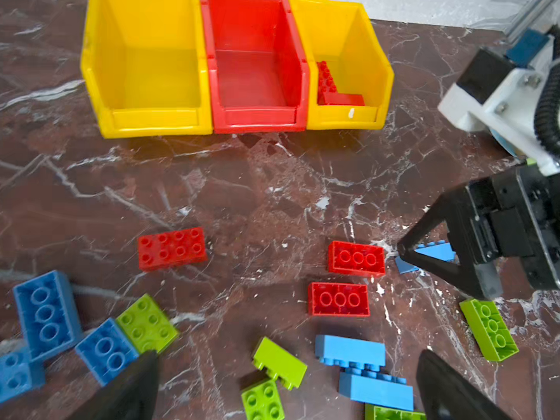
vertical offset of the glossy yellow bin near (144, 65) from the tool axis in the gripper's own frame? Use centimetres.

Move 10.4 centimetres up.

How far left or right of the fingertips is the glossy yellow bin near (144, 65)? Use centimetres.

19.7 centimetres left, roughly.

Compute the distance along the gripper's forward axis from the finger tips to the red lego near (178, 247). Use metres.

I'd say 0.167 metres.

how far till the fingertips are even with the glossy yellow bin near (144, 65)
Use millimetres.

364 millimetres ahead.

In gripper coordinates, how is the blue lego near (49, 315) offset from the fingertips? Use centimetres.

Move 21.1 centimetres left, 9.0 centimetres down and 11.4 centimetres forward.

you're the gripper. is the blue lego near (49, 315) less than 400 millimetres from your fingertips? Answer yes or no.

yes

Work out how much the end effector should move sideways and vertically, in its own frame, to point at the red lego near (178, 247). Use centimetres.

The in-plane displacement from the gripper axis to the red lego near (178, 247) amounts to 10.9 centimetres left and 5.7 centimetres down.

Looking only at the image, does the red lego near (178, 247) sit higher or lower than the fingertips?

In the image, the red lego near (178, 247) appears higher than the fingertips.

